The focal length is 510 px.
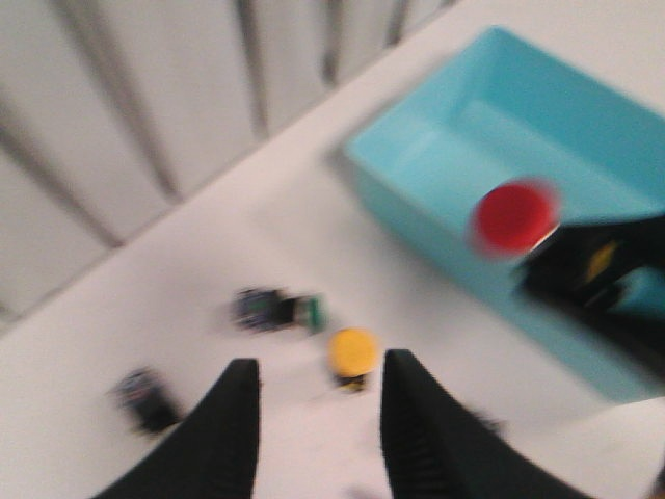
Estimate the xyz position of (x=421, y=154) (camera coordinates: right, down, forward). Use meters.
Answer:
(0.099, -0.080, 0.568)

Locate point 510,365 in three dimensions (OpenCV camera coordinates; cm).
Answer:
(16.1, 12.6, 46.4)

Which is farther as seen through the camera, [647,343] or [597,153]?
[597,153]

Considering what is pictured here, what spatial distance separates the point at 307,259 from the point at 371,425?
169mm

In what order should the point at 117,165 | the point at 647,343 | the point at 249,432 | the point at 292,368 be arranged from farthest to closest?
1. the point at 292,368
2. the point at 117,165
3. the point at 647,343
4. the point at 249,432

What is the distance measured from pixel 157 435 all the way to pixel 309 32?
39.4 cm

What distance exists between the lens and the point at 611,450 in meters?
0.430

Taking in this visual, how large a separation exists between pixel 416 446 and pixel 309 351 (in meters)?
0.405

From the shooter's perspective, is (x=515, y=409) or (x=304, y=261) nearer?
(x=515, y=409)

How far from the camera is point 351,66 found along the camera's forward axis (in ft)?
2.044

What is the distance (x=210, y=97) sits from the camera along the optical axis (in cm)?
45.4

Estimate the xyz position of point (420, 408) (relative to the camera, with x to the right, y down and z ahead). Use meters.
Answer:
(0.014, 0.029, 0.081)

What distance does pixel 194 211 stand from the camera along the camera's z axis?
0.546 metres

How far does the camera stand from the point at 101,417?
0.451m

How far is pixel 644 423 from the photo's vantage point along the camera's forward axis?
0.440 m

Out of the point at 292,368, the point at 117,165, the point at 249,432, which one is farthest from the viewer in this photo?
the point at 292,368

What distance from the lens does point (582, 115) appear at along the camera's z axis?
0.539 meters

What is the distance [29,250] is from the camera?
43.1 centimetres

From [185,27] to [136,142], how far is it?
108 millimetres

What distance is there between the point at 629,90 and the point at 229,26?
473 millimetres

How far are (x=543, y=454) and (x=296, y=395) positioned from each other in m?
0.215

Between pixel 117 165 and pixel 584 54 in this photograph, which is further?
pixel 584 54

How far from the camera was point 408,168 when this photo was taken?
0.560m
